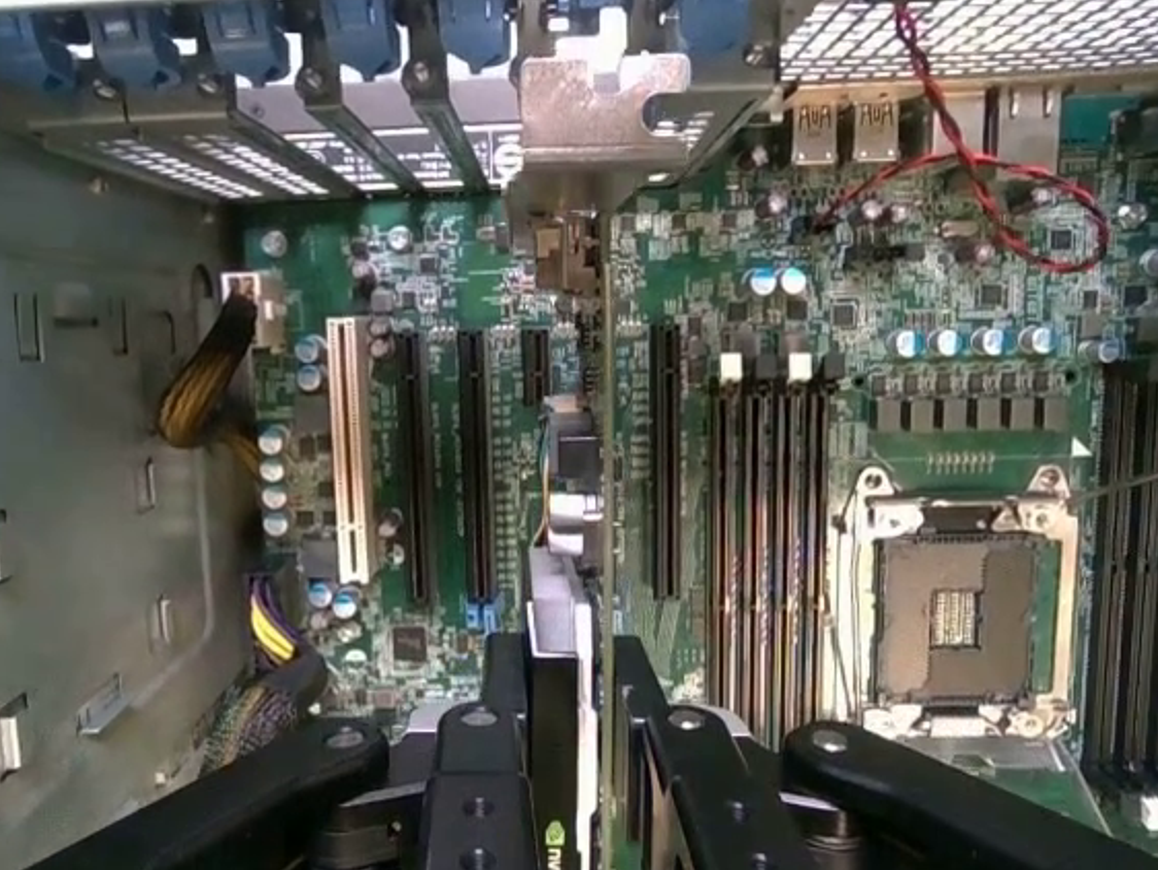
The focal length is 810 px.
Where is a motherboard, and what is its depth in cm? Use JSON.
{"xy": [860, 448], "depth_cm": 26.0}
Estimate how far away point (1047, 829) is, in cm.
8.3
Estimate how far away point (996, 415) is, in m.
0.251
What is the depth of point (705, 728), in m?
0.106
